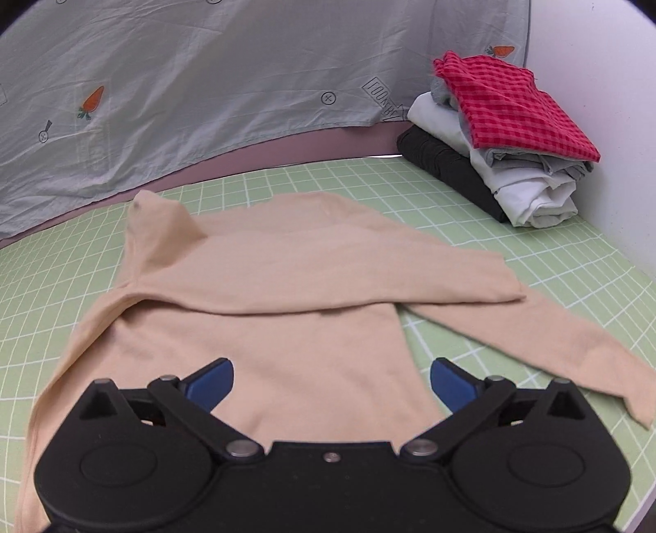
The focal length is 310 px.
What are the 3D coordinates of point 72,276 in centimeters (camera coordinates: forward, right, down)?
(30.5, -36.1, -1.2)

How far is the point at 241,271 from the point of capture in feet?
1.000

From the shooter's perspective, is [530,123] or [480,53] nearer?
[530,123]

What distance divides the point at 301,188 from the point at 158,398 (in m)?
0.433

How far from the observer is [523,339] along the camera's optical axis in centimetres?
24.2

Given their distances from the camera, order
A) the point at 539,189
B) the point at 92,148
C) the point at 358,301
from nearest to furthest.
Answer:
the point at 358,301, the point at 539,189, the point at 92,148

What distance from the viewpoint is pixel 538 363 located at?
0.220m

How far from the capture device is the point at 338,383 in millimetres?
217

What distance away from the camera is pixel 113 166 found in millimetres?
425

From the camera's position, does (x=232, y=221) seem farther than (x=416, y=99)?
No

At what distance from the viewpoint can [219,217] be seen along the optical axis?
1.288 feet

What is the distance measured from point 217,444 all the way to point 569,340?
1.054 ft

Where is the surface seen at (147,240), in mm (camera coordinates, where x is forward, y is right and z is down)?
(292, -208, -50)

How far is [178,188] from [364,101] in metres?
0.386

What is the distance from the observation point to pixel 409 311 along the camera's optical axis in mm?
273

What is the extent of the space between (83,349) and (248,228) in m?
0.244

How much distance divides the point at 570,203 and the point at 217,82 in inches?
25.46

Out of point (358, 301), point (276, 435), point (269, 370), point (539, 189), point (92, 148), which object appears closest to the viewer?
point (276, 435)

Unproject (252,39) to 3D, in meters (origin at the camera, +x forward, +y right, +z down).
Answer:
(0.376, -0.137, -0.410)

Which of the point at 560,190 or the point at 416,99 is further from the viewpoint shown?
the point at 416,99

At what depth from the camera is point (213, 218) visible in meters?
0.392

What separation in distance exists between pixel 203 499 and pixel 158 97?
569 millimetres

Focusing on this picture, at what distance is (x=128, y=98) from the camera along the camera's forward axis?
35.9cm
